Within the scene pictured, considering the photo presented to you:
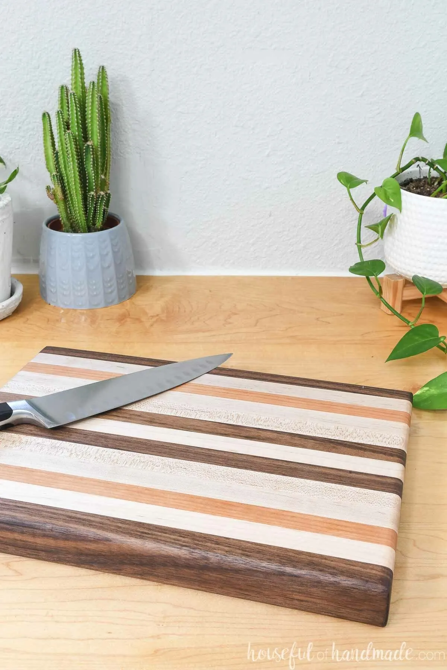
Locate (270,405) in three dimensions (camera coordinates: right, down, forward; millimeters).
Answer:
(51, 78, 668)

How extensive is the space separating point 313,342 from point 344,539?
418mm

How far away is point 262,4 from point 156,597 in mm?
822

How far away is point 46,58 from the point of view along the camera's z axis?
0.94 m

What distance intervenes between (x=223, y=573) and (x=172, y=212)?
2.27ft

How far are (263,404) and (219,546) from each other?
0.21 m

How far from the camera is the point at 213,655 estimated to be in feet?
1.46

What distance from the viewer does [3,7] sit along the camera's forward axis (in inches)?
35.9

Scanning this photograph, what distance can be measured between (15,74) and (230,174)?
1.22 feet

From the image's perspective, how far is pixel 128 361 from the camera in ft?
2.49

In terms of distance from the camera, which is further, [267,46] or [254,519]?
[267,46]

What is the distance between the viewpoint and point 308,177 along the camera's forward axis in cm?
101

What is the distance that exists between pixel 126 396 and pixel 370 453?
0.26 metres

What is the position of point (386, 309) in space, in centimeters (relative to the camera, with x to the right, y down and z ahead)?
(26, -4, 97)

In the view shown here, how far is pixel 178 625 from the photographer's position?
0.47 m

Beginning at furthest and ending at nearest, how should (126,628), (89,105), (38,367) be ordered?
(89,105), (38,367), (126,628)

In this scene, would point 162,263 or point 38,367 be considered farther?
point 162,263

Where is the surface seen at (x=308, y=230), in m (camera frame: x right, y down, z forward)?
(0.15, -0.18, 1.05)

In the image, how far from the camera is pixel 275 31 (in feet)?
3.00

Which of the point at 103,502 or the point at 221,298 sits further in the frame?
the point at 221,298

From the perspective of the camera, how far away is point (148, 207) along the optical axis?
1036 millimetres

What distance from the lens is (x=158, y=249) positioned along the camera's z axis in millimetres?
1075

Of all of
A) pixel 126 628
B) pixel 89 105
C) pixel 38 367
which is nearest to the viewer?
pixel 126 628
